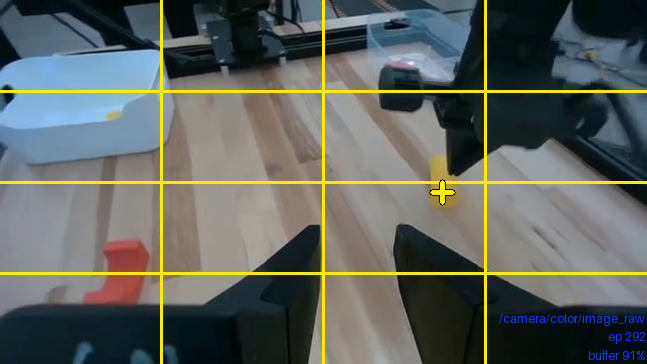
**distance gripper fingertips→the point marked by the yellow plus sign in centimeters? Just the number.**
27.5

